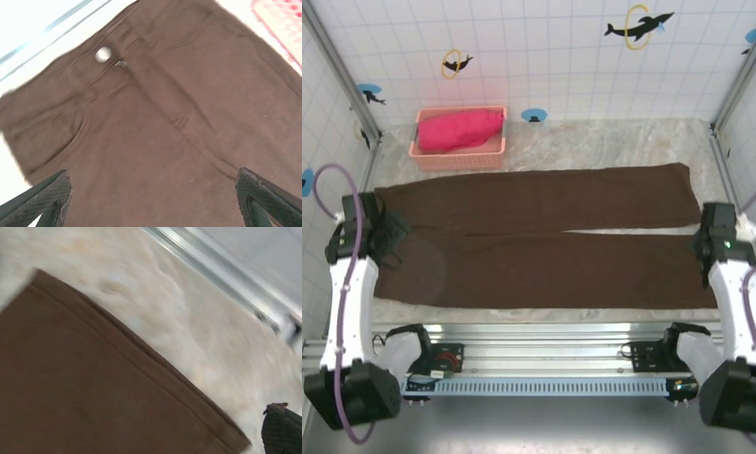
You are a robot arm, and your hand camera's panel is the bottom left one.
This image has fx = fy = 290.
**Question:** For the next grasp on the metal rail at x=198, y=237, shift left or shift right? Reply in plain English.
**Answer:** Relative to the gripper, the metal rail at x=198, y=237 is on the right.

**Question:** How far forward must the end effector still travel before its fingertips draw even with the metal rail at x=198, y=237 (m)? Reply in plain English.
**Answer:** The along-axis distance from the fingertips to the metal rail at x=198, y=237 works out to 0.230 m.

